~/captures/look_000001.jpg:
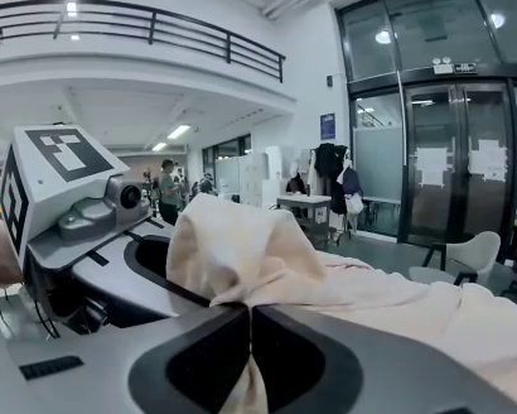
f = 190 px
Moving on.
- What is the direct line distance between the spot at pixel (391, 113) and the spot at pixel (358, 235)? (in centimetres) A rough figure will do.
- That's roughly 214 centimeters.
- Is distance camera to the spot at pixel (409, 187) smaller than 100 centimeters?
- no
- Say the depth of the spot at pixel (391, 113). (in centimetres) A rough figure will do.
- It's 255 centimeters away.
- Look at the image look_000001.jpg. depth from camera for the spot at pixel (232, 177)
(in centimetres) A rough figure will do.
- 526 centimeters or so.
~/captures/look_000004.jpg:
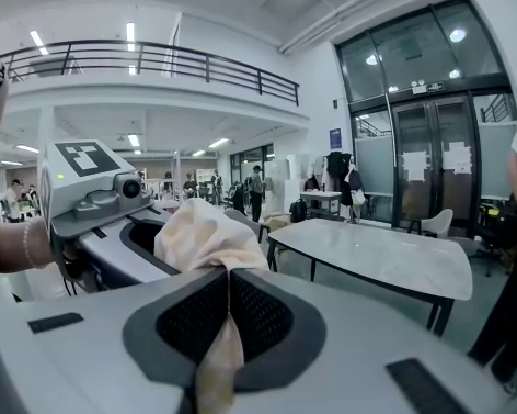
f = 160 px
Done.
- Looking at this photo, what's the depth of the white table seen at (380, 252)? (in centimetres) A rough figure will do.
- It's about 79 centimeters away.
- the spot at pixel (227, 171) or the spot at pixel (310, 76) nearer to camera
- Should be the spot at pixel (310, 76).
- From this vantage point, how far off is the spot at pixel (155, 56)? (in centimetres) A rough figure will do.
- That's 184 centimeters.
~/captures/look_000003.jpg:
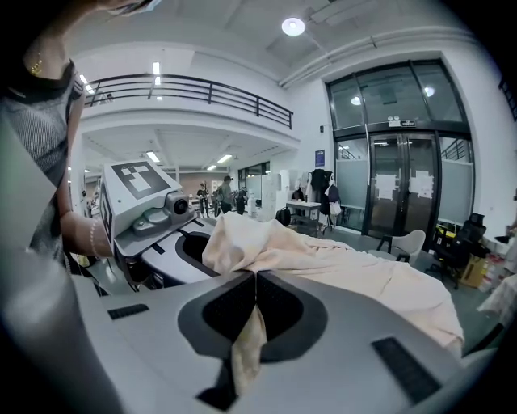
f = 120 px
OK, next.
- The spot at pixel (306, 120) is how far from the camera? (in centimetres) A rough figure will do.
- Looks like 305 centimeters.
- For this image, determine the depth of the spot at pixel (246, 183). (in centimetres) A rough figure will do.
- Around 549 centimeters.
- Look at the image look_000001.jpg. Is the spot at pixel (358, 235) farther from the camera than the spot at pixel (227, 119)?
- no
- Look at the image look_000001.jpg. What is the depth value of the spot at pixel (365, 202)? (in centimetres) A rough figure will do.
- The spot at pixel (365, 202) sits about 318 centimeters away.
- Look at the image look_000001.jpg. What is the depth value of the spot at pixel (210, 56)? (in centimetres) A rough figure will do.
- Its depth is about 253 centimeters.
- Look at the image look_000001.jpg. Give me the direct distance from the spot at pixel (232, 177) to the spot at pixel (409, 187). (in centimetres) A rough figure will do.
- They're about 414 centimeters apart.
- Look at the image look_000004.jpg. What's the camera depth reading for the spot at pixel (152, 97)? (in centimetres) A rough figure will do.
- It's 186 centimeters away.
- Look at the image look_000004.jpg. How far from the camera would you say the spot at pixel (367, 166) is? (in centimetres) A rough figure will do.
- About 342 centimeters from the camera.
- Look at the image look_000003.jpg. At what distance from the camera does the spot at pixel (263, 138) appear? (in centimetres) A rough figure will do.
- Estimated at 280 centimeters.
